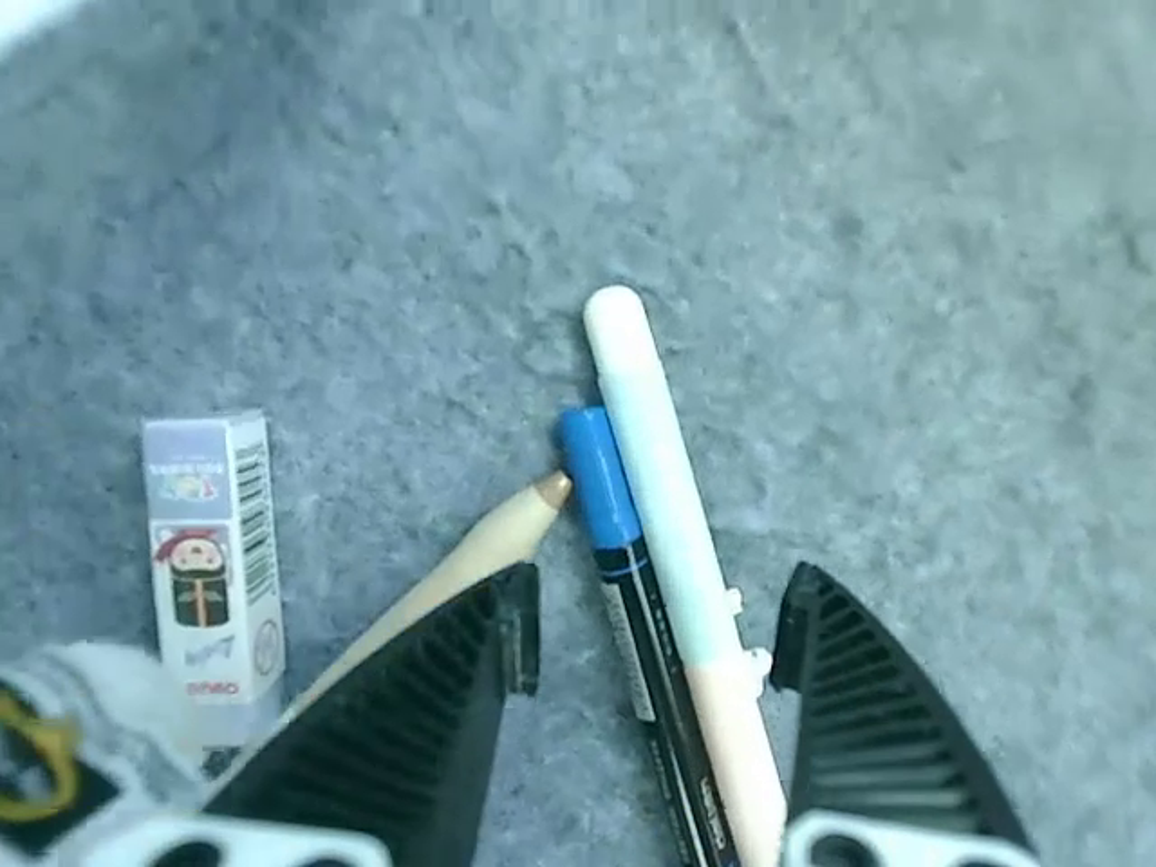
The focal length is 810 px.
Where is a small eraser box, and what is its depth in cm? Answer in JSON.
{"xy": [210, 551], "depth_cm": 14.3}
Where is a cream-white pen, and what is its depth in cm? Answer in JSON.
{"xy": [654, 443], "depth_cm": 14.9}
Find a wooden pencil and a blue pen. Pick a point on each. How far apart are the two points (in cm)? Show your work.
Wooden pencil: pixel (490, 544), depth ≈ 15.3 cm
Blue pen: pixel (600, 497), depth ≈ 15.1 cm
Gap in the image plane ≈ 2.3 cm
Depth gap = 15.3 − 15.1 = 0.2 cm
Straight-line distance = √(gap in the image plane² + depth gap²) = √(2.3² + 0.2²) = 2.3 cm
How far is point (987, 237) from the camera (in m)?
0.15
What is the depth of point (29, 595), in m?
0.16
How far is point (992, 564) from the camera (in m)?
0.16
